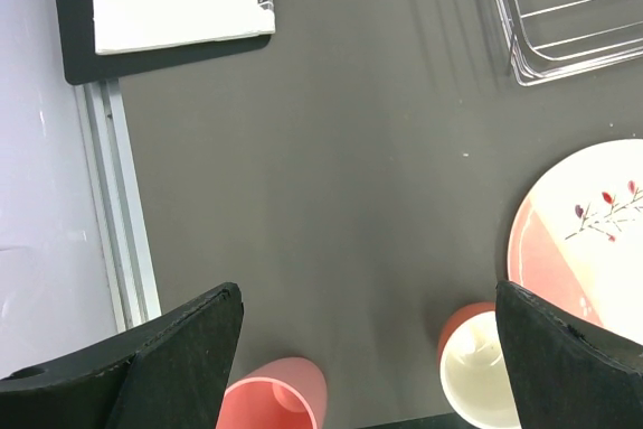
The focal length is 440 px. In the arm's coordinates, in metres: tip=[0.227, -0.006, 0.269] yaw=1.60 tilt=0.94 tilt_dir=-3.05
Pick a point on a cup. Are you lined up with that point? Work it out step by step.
Cup: at (272, 414)
Where the gripper would land, going straight down: (396, 276)
Gap right in the picture ≈ -0.106 m
Gap up in the picture ≈ -0.118 m
Picture right, in the arm's axes = (cos(yaw), sin(yaw)) = (cos(1.60), sin(1.60)) = (-0.029, 1.000)
Picture up, in the arm's axes = (-sin(yaw), cos(yaw)) = (-1.000, -0.029)
Move = gap right × picture right + gap up × picture up = -0.106 × (-0.029, 1.000) + (-0.118) × (-1.000, -0.029) = (0.121, -0.103) m
Target = tip + move = (0.227, -0.006) + (0.121, -0.103) = (0.348, -0.109) m
Length of the move = √(0.121² + (-0.103)²) = 0.159 m
Lined up (within 0.02 m)? 0.159 ≥ 0.02, so no
